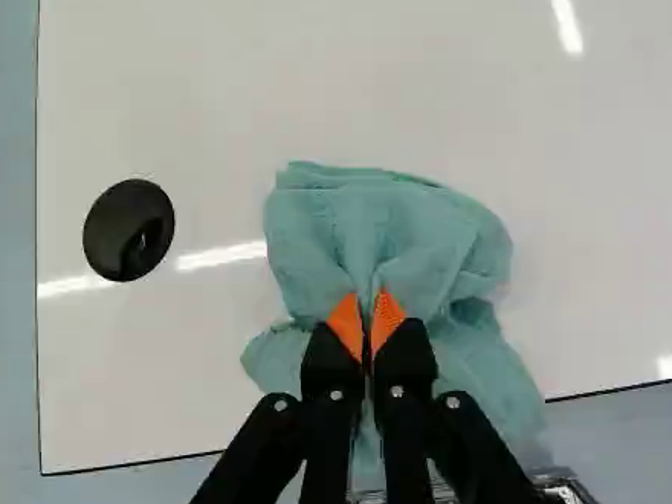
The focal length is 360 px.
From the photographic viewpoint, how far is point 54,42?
0.357 meters

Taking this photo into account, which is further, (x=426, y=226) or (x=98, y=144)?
(x=98, y=144)

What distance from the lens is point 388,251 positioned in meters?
0.193

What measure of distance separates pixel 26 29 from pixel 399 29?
1952 millimetres

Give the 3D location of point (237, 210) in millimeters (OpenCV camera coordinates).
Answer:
(-75, -32, 287)

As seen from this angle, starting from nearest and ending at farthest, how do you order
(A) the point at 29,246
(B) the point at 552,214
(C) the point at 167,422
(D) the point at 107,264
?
1. (B) the point at 552,214
2. (C) the point at 167,422
3. (D) the point at 107,264
4. (A) the point at 29,246

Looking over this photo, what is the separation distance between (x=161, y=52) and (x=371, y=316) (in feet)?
1.011

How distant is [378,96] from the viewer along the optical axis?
0.276 meters

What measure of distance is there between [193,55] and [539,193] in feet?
0.991

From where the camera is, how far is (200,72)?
31.6 centimetres

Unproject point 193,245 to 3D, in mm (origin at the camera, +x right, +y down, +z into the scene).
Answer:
(-108, -5, 289)

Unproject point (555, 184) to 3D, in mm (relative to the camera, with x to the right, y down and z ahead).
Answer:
(145, -45, 229)

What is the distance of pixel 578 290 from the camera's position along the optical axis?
0.212m

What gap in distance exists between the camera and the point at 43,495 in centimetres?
120.0

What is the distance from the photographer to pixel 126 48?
1.111 feet

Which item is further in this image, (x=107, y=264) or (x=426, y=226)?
(x=107, y=264)

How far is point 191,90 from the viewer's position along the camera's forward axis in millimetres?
315

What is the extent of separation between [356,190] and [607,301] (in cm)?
16.4

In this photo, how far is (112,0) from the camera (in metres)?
0.352

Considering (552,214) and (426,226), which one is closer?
(426,226)

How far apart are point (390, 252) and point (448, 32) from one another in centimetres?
19.3

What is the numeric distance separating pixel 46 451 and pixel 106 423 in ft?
0.181

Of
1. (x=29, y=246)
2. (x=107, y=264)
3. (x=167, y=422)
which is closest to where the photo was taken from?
(x=167, y=422)
